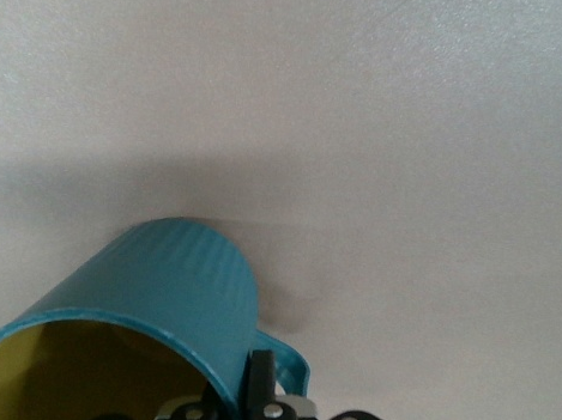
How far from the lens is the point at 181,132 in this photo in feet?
0.642

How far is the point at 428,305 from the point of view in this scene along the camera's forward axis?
215 mm

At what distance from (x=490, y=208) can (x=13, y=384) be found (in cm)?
19.5

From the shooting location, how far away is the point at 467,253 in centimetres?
20.8

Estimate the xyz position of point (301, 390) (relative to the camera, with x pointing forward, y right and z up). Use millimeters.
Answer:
(192, 8, -75)

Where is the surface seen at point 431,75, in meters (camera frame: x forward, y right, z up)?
(0.189, 0.062, 0.055)

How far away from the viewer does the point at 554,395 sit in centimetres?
22.5

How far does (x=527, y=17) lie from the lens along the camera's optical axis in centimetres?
18.3

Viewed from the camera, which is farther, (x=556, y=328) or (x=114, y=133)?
(x=556, y=328)

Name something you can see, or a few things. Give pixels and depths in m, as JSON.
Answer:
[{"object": "cup", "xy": [121, 345], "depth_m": 0.208}]

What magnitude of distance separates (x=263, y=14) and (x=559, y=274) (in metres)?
0.173

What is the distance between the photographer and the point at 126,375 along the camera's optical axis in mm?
197

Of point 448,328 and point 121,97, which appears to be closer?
point 121,97

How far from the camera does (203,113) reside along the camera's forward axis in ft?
0.636

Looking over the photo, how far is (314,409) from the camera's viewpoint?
128 millimetres

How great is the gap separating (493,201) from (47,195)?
0.196 metres

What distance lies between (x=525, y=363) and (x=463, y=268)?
0.059 meters

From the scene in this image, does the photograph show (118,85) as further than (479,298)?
No
